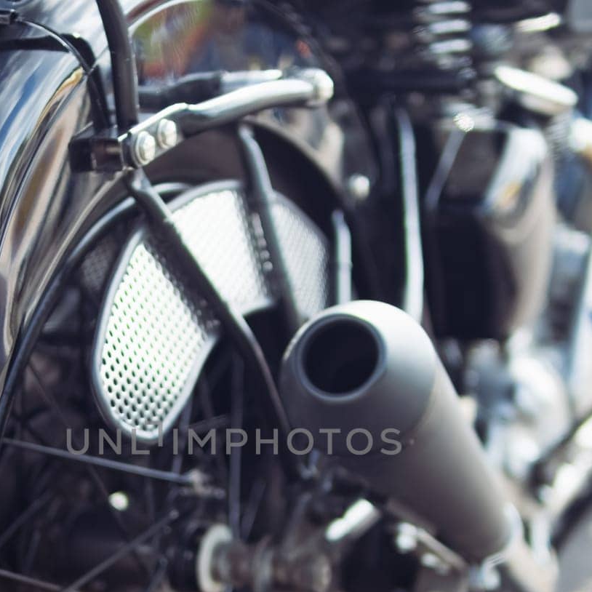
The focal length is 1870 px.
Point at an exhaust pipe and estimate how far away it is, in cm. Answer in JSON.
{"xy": [397, 422], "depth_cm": 117.4}
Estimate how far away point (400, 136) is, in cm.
157.7
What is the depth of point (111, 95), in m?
1.181
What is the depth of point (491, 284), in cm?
162.6
